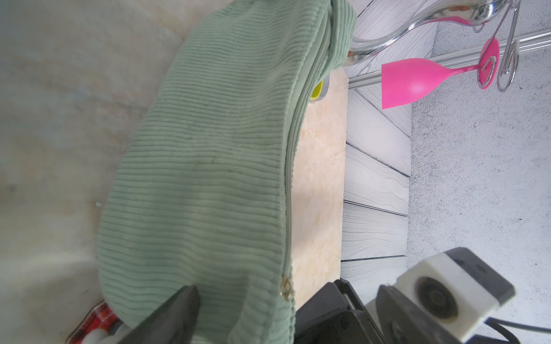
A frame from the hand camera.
If I'm the end effector, what's the offset to the ribbed fabric at (285, 36) from my fingertips? A rough figure will do. Right by 3 mm, up by 112 mm and forward by 100 mm
